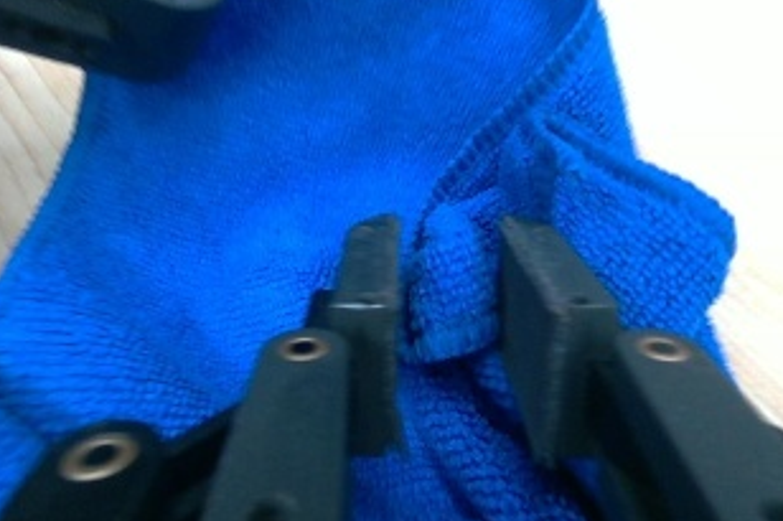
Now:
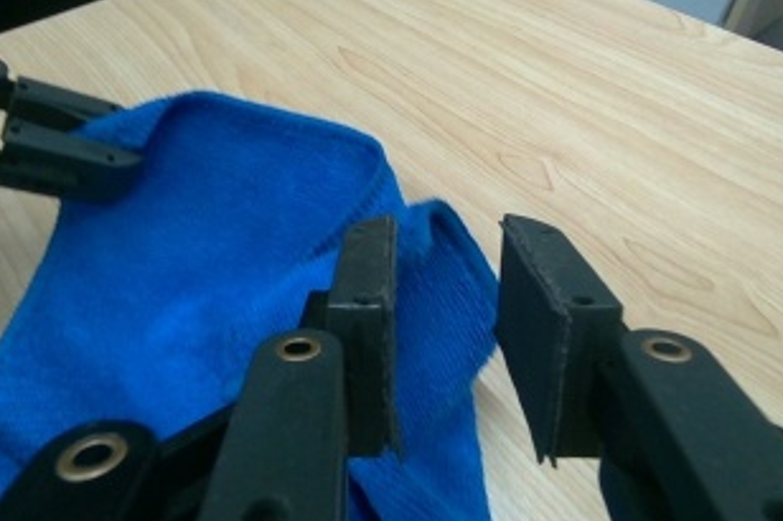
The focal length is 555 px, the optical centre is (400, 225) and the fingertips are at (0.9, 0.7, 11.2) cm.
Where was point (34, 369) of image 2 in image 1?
[67, 293]
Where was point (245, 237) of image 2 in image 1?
[361, 112]
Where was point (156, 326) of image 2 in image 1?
[238, 238]
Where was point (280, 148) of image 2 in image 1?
out of view
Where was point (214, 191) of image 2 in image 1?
[321, 43]
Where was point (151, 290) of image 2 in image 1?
[227, 186]
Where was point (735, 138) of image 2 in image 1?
out of view
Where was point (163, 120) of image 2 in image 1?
out of view
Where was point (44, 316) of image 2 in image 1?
[78, 218]
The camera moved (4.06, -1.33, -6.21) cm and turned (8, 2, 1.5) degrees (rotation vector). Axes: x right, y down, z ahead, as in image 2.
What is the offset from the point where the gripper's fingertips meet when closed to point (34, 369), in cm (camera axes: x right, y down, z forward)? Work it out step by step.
Same point in image 1: (67, 293)
Lens distortion: small, but the shift is too small to rely on once the turn is undone
Estimated depth ≈ 17.0 cm
Right of the camera ≈ -11.4 cm
Down from the camera ≈ 4.5 cm
From the fingertips = (right, down, depth) − fingertips = (-11.4, 4.5, 17.0) − (0.9, 0.7, 11.2) = (-12.3, 3.8, 5.8) cm
Between the fingers? no
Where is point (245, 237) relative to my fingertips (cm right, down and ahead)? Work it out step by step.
Same point in image 1: (361, 112)
Lens distortion: small
Corrected for the turn = (361, 112) rotated by (-8, -2, -1.5) degrees = (340, 192)
Shift in x = 340 − 245 = 95 px
Pixels from centre = 340 − 400 = -60 px
Depth = (focal length × move right − pixels from centre × move ahead) ÷ shift = (555 × 4.06 − (-60) × (-6.21)) ÷ 95 = (2253.3 − 372.6) ÷ 95 = 1880.7 ÷ 95 = 19.8 cm
Right of the camera = (x − centre x) × depth ÷ focal length = (245 − 400) × 19.8 ÷ 555 = -5.5 cm
Down from the camera = (y − centre y) × depth ÷ focal length = (237 − 225) × 19.8 ÷ 555 = 0.4 cm
From the fingertips = (right, down, depth) − fingertips = (-5.5, 0.4, 19.8) − (0.9, 0.7, 11.2) = (-6.4, -0.3, 8.6) cm
Between the fingers? no
